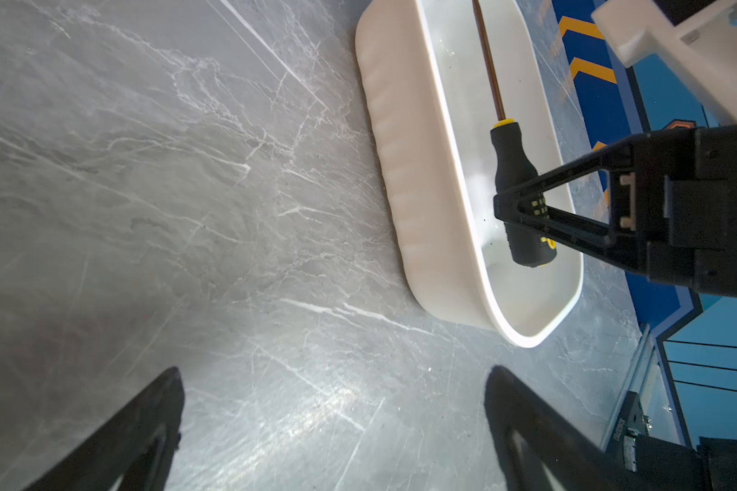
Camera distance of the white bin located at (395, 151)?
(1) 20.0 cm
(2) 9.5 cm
1

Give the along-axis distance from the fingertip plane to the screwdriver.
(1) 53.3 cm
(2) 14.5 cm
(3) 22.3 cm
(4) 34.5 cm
2

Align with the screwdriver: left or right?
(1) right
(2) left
1

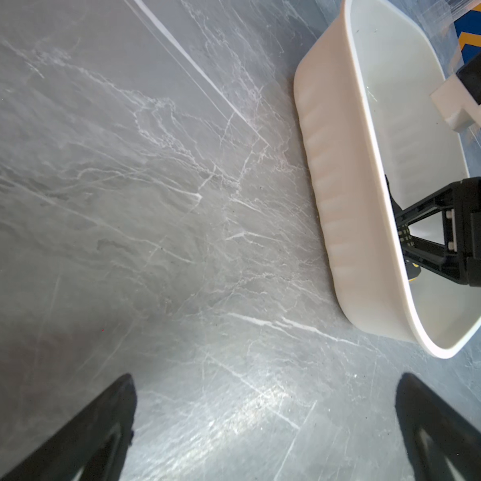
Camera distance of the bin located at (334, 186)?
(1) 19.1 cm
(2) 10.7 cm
1

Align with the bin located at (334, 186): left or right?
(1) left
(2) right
2

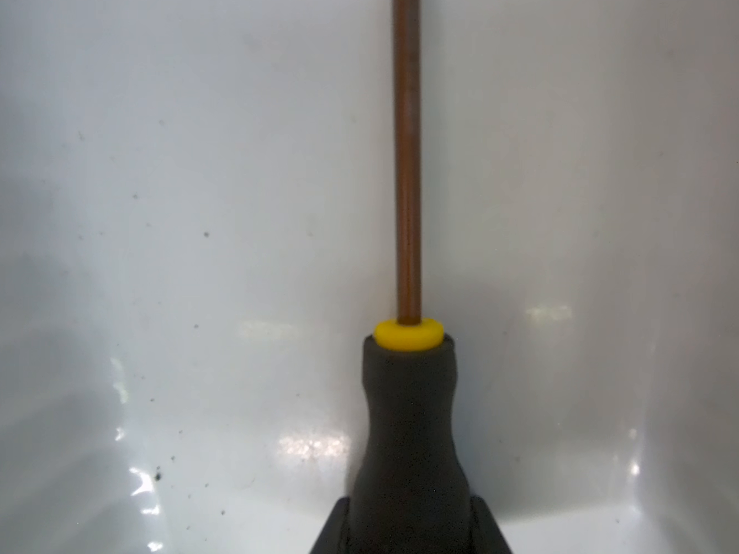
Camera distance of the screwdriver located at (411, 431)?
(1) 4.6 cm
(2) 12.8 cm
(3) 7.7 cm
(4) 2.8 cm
3

